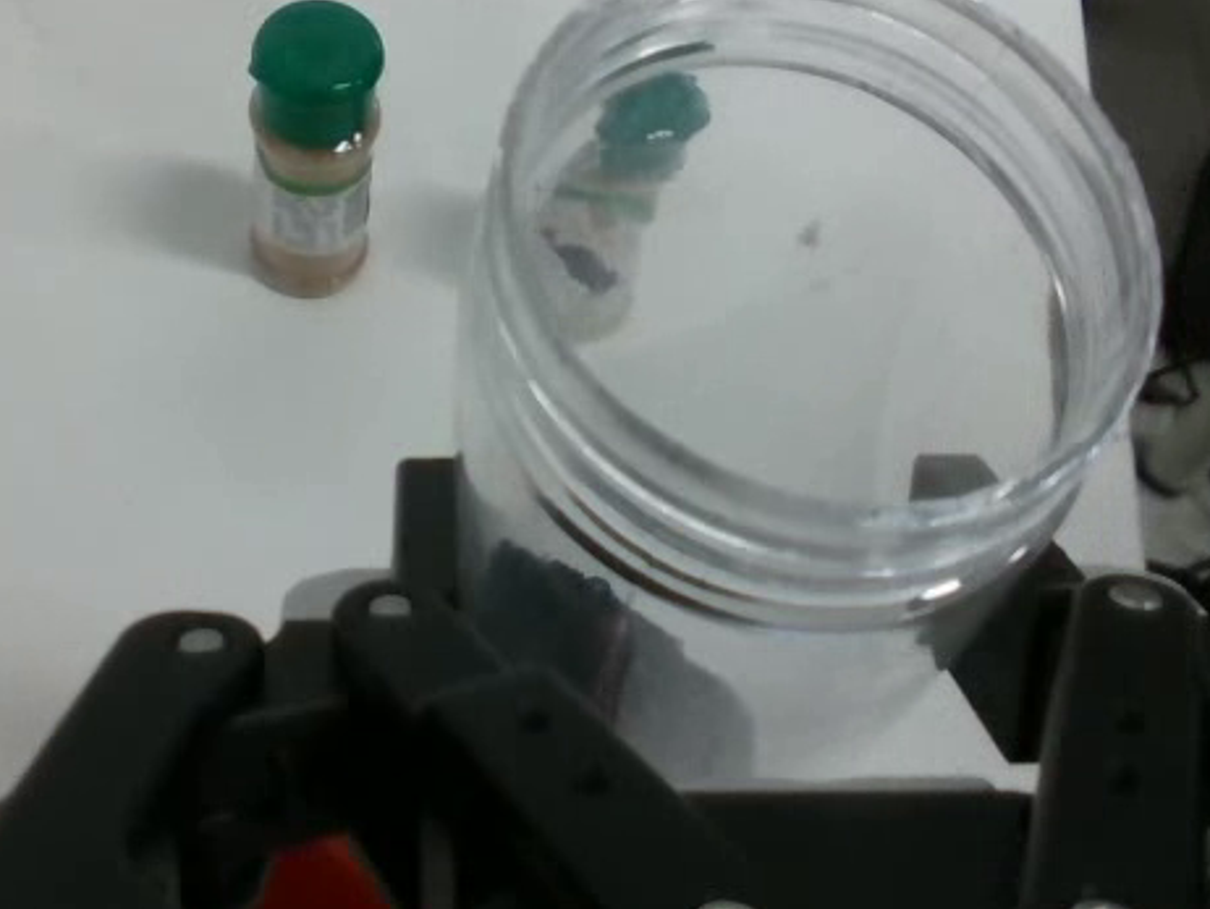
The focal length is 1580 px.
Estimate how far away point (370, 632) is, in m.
0.14
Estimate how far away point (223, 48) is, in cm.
56.0
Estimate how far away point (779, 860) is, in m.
0.11
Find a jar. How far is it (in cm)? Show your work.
Position in the image: (318, 56)
Opposite edges: (257, 148), (373, 148)
Apparent size = 373 - 257 = 116 px
Actual size ≈ 3.3 cm
Distance = focal length * actual size / apparent size = 1580 * 3.3 / 116 = 44.9 cm
